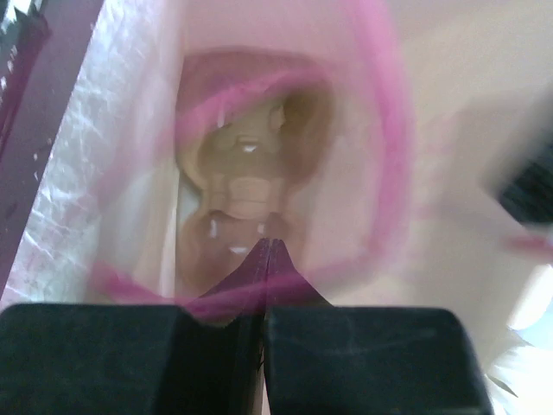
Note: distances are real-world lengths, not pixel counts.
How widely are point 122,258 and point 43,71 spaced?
17.0 cm

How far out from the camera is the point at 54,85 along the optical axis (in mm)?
263

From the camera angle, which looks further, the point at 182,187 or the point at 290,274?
the point at 182,187

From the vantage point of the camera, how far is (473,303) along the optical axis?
1.319ft

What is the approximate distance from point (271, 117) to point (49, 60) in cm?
17.9

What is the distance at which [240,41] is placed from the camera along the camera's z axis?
293 millimetres

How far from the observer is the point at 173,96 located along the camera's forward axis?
0.963 feet

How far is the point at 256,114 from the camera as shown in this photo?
0.31m

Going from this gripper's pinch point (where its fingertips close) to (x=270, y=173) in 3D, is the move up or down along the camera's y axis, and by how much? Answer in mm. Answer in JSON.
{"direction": "up", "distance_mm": 48}

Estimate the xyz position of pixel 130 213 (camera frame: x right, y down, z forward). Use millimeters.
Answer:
(-142, 8, 314)

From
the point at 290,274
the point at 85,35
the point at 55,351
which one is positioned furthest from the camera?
the point at 85,35

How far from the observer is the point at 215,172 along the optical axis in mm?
307

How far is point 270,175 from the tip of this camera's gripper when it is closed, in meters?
0.17

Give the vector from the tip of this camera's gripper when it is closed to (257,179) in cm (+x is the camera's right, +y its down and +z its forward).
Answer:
(-1.8, -4.2, 16.2)

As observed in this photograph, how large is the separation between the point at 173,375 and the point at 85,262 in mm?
330

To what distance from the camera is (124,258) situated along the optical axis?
0.33 m

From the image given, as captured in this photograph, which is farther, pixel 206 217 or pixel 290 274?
pixel 206 217

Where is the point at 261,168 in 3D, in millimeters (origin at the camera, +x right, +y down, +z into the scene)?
(-20, -34, 313)

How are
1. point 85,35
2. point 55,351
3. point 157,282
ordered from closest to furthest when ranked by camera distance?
point 55,351 → point 85,35 → point 157,282

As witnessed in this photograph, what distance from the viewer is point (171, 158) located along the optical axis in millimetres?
307

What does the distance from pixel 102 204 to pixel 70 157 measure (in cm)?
4.7

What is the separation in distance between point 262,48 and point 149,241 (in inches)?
8.15

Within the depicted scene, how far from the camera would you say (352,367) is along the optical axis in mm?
30

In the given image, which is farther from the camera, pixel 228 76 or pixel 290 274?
pixel 228 76

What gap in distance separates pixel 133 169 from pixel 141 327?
0.30m

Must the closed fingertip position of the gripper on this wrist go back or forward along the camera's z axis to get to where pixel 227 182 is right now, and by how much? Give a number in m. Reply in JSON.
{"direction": "forward", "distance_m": 0.158}

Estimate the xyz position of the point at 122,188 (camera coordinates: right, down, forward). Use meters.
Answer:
(-0.144, -0.015, 0.304)
